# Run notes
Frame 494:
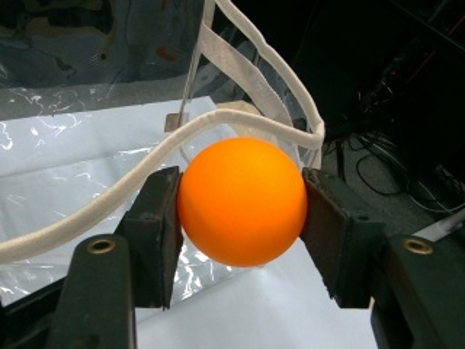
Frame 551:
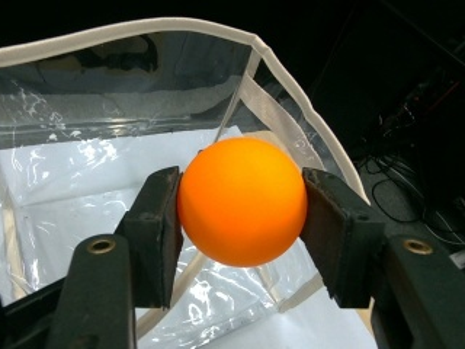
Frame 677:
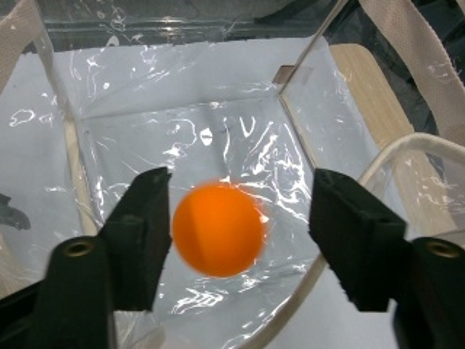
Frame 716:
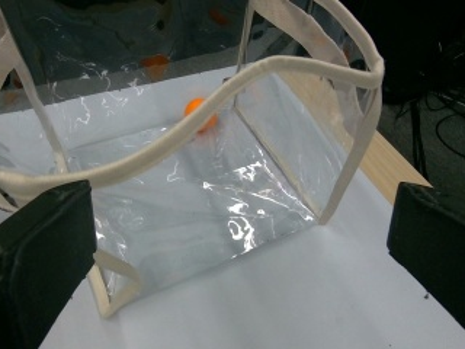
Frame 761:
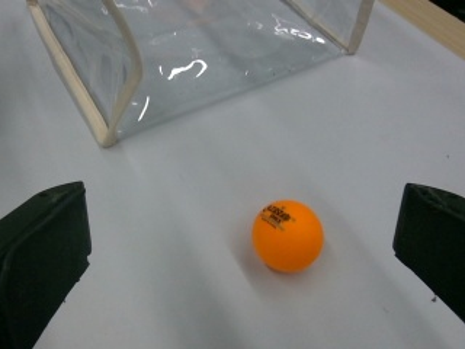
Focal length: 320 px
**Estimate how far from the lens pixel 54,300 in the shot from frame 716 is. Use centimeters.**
~6.6 cm

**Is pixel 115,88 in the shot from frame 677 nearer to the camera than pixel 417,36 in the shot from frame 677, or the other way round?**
pixel 417,36 in the shot from frame 677

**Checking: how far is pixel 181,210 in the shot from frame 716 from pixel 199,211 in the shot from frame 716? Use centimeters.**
~2.1 cm

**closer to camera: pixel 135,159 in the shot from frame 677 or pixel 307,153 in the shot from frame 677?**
pixel 135,159 in the shot from frame 677

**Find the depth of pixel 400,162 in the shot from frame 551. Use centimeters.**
~180.9 cm

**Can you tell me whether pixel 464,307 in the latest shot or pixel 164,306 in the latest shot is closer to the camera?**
pixel 464,307 in the latest shot

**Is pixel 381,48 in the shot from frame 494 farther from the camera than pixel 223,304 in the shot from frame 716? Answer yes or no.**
yes

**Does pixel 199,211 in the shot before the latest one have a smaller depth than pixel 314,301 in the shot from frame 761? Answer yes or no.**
no

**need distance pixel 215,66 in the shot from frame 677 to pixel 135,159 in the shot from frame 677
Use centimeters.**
~15.1 cm

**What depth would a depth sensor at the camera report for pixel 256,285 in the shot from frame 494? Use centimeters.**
~33.8 cm

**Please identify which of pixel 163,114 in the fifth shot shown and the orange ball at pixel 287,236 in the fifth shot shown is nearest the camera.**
the orange ball at pixel 287,236 in the fifth shot shown

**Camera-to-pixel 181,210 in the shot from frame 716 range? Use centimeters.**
~34.3 cm

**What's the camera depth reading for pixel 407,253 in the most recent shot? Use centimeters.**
~8.8 cm

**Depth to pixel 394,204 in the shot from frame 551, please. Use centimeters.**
~156.8 cm

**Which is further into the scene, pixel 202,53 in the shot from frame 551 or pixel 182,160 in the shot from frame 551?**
pixel 182,160 in the shot from frame 551

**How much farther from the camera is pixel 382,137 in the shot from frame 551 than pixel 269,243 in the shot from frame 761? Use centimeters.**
151.7 cm

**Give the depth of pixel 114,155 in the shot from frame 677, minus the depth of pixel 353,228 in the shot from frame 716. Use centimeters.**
-5.9 cm

